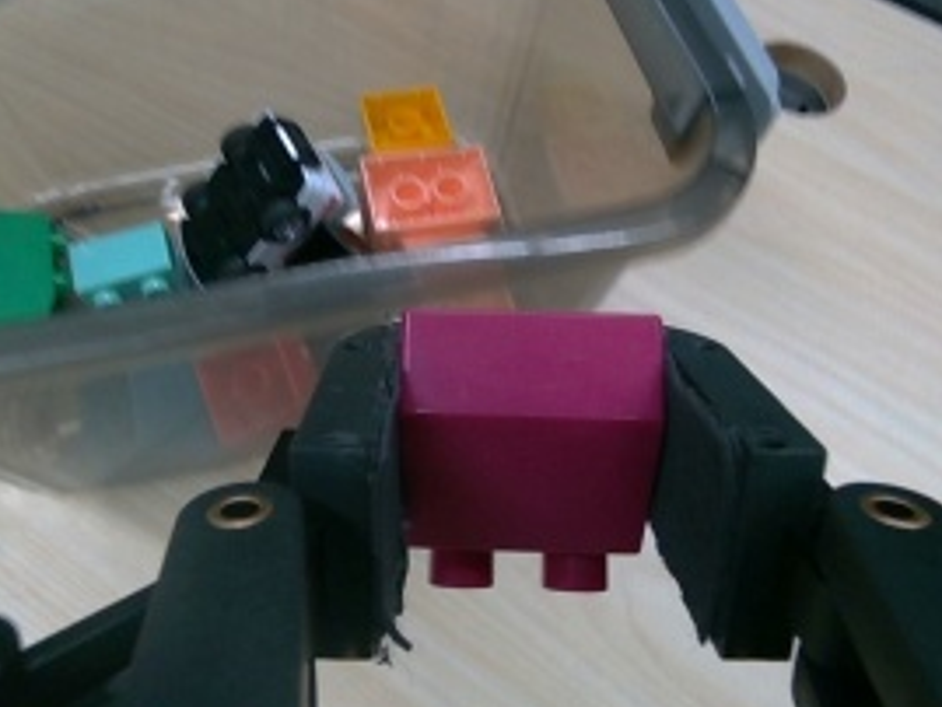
Input: Hey, how wide's the yellow brick at pixel (404,117) in centimeters? Tell me briefly.
Output: Best guess: 3.4 cm.
Input: Now determine: the magenta plastic building brick at pixel (530,425) or the teal brick at pixel (127,264), which is farther from the camera? Answer in a sentence.
Output: My answer is the teal brick.
Input: If you measured from the camera, would the green brick at pixel (19,264) or the orange brick at pixel (428,190) be closer? Answer in a sentence.
Output: Pretty sure it's the green brick.
